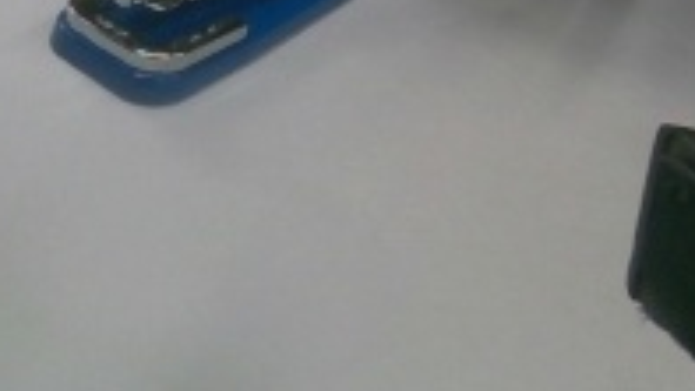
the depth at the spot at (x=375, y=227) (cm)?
23.0 centimetres
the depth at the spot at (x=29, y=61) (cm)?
24.4 centimetres
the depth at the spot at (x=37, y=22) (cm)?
26.1 centimetres
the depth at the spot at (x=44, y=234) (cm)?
19.2 centimetres
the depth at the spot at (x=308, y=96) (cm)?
26.9 centimetres
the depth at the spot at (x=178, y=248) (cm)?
20.2 centimetres
